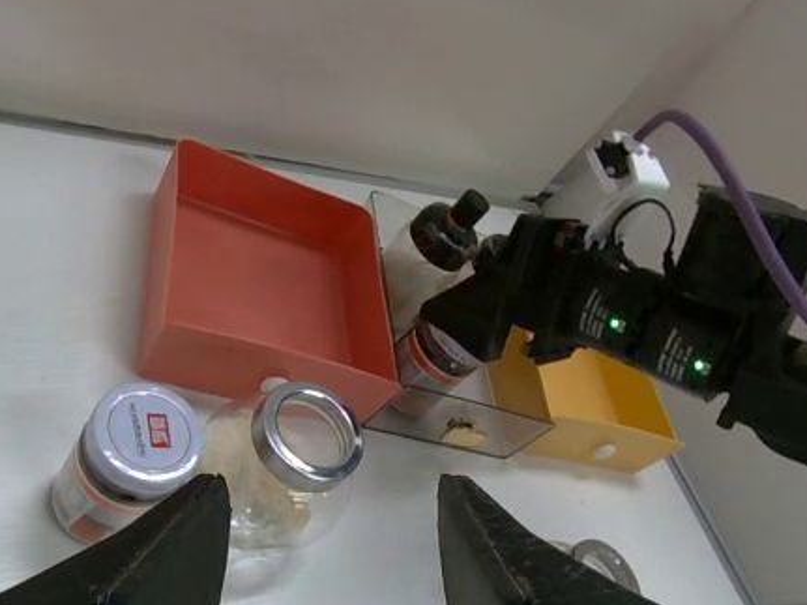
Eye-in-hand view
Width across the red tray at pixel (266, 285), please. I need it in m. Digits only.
0.192
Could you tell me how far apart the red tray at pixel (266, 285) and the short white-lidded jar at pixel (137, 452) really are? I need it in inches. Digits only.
10.9
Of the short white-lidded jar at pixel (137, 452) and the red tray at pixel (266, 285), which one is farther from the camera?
red tray
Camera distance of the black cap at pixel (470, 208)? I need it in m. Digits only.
0.591
